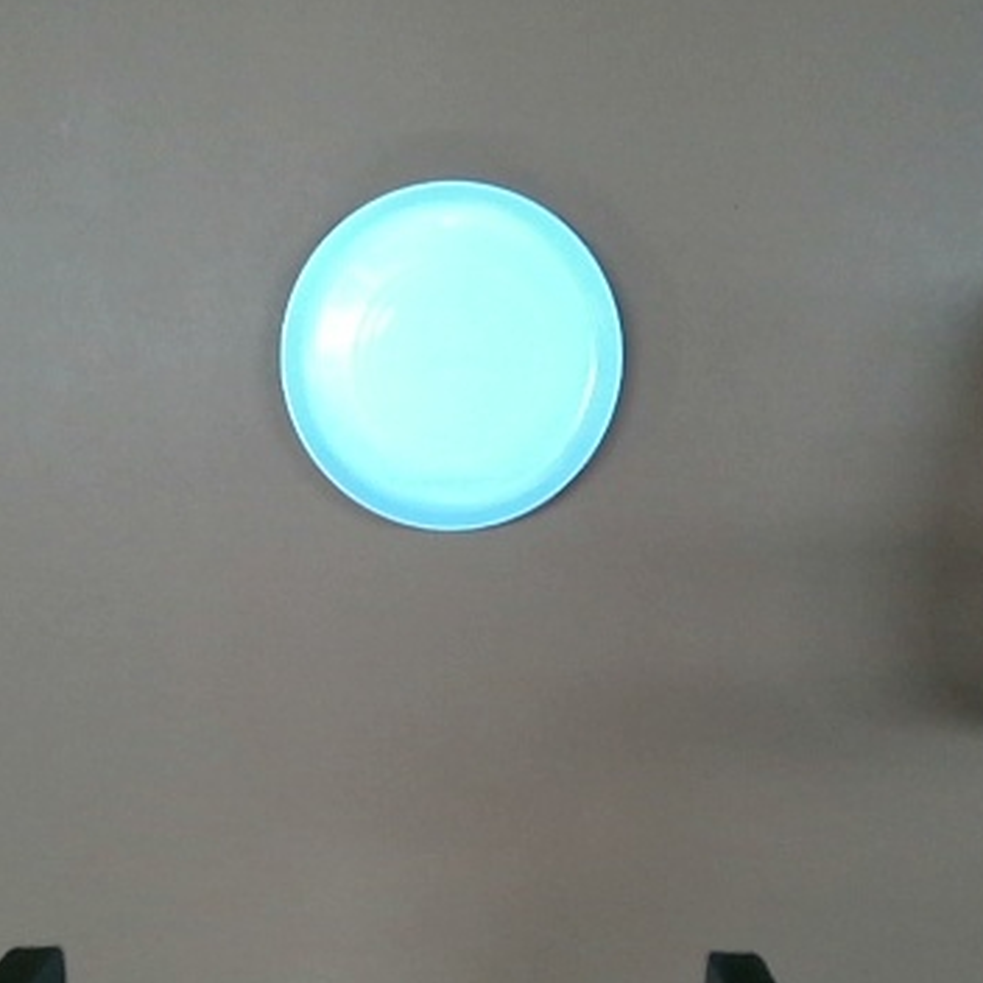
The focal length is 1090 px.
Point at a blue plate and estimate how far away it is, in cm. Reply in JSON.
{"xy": [453, 342], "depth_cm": 59.2}
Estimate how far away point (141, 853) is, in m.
0.66
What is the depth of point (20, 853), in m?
0.67
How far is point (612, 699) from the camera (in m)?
0.63
